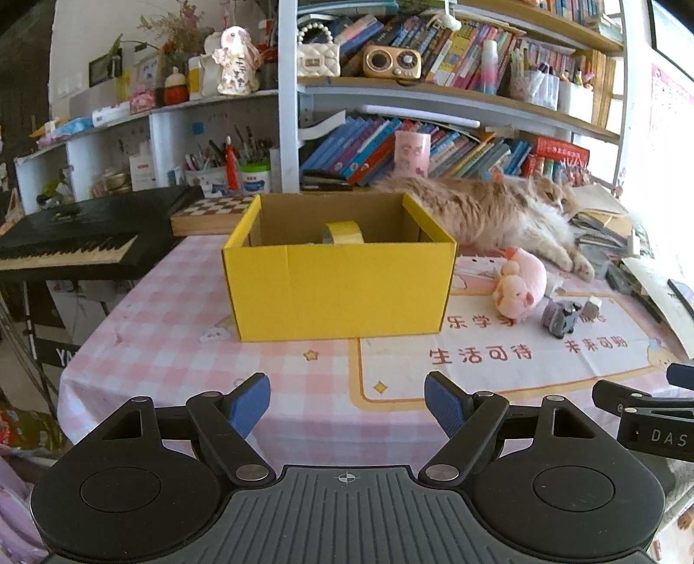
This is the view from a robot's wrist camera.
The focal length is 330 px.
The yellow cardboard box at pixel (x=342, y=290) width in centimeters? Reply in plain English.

The estimated width of the yellow cardboard box at pixel (x=342, y=290) is 23.2 centimetres.

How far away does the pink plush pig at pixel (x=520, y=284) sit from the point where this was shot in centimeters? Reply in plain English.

From where the picture was taken, the pink plush pig at pixel (x=520, y=284) is about 37.2 centimetres away.

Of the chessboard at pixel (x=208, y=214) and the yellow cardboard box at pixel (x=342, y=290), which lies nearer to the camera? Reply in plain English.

Between the chessboard at pixel (x=208, y=214) and the yellow cardboard box at pixel (x=342, y=290), the lens is nearest to the yellow cardboard box.

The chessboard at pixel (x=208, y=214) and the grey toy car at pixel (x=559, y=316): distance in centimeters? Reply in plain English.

The straight-line distance between the chessboard at pixel (x=208, y=214) and the grey toy car at pixel (x=559, y=316) is 64.7 centimetres.

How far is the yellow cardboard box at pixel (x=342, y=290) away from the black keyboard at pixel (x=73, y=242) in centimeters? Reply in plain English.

The Euclidean distance from the yellow cardboard box at pixel (x=342, y=290) to the black keyboard at pixel (x=73, y=242) measures 74.1 centimetres.

